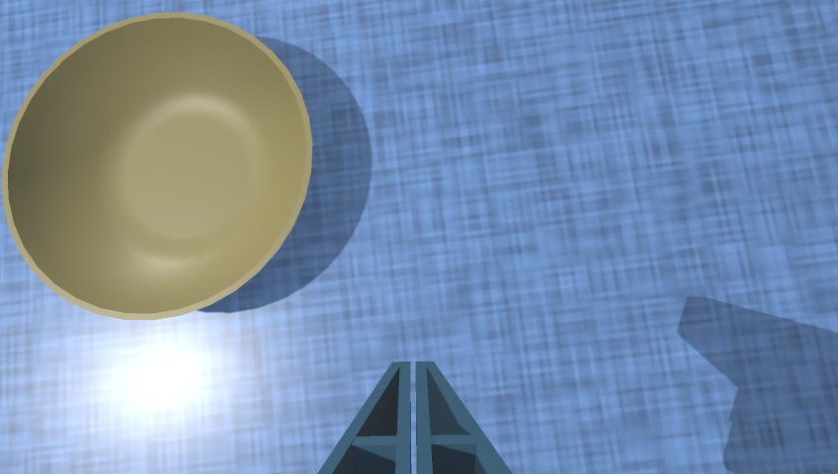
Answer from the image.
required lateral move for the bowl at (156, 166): left
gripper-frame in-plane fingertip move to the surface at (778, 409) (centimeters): right by 17.1, down by 9.3
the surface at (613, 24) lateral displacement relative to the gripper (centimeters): right by 10.9
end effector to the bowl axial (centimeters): 20.2
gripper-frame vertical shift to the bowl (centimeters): up by 0.9
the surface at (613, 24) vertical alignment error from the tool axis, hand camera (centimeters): up by 8.2
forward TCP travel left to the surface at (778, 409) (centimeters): 12.8
